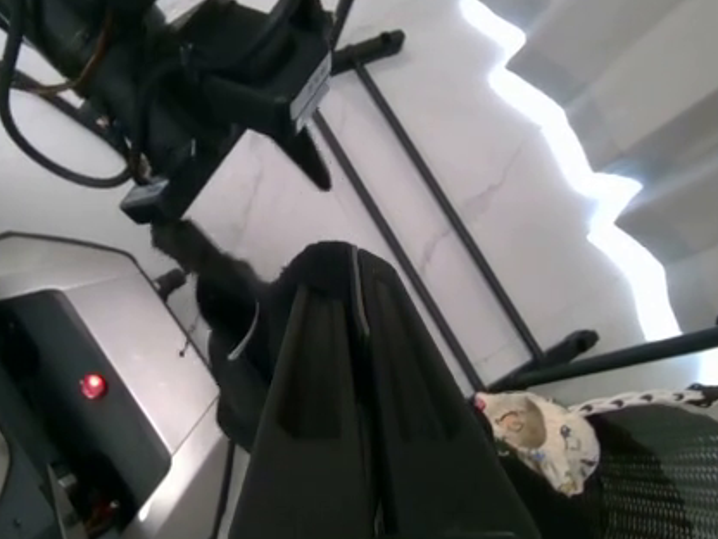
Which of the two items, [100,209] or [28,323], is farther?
[100,209]

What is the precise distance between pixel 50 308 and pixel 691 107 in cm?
106.5

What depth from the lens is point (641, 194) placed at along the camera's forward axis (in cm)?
116.3

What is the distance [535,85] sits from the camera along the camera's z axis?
1.25 m

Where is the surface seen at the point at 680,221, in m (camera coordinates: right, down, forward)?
(0.601, -0.089, 1.109)

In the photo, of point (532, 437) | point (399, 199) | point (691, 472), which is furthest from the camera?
point (399, 199)

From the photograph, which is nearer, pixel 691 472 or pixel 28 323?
pixel 28 323

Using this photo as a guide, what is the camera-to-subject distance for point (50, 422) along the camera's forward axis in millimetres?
592

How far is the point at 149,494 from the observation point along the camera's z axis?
1.920ft

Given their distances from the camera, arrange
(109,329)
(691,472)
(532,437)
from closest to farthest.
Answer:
(532,437) < (109,329) < (691,472)

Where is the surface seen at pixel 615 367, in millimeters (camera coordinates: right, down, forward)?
(349, 134, 799)

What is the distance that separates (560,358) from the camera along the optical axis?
1062 millimetres

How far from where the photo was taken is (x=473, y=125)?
1194mm

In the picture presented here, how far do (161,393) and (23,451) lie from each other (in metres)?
0.25

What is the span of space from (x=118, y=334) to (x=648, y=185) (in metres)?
1.02

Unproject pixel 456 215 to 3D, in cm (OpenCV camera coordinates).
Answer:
(18.7, -10.6, 111.8)

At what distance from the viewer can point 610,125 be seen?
3.803ft

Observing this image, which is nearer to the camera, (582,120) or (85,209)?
(85,209)

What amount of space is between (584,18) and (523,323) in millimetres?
595

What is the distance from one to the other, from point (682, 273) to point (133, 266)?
1025 mm

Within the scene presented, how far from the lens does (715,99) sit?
0.99 m

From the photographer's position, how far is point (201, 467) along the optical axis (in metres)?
0.61

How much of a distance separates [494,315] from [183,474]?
669mm
